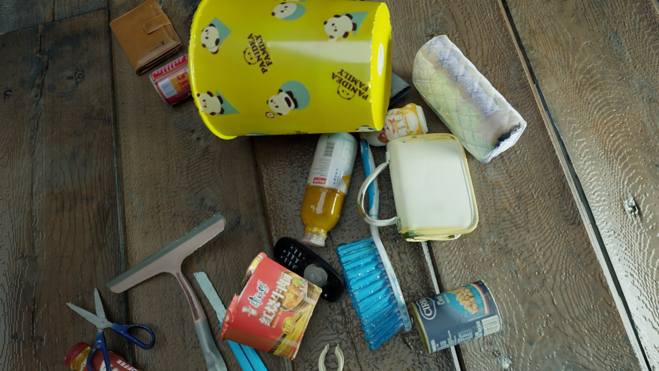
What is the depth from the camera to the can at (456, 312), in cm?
68.0
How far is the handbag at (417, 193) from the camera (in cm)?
73.2
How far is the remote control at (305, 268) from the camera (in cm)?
74.4
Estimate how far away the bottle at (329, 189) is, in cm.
76.2
